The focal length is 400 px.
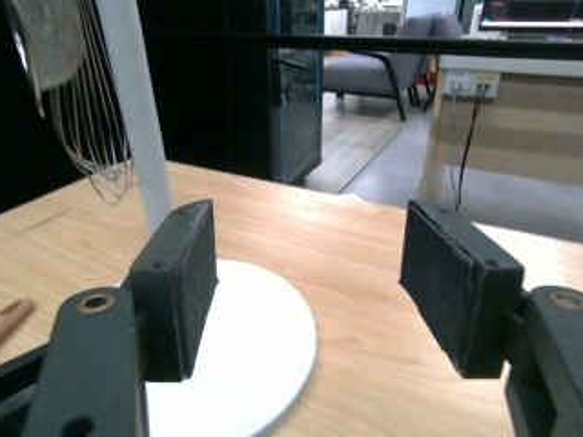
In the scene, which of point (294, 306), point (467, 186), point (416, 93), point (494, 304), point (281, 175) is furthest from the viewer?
point (416, 93)

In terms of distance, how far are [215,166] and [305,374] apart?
4.451 ft

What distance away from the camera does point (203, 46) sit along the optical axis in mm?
1346

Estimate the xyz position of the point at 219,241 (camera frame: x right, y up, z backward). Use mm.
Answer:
(-84, -27, -463)

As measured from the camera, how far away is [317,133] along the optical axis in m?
2.17

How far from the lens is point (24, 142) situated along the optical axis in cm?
114.3

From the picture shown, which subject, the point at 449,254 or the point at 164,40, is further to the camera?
the point at 164,40

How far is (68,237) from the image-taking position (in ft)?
1.55

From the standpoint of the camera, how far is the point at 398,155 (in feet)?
8.20

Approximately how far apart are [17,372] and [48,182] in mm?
1387

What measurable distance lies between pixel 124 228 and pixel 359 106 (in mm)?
3341

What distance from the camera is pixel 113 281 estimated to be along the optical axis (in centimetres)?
39.8

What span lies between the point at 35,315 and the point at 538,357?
1.330 feet

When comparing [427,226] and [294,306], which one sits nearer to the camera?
[427,226]

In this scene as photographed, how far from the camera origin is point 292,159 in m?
1.95

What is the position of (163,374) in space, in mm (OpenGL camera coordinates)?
(-25, -30, -77)

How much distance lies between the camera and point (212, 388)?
0.28m
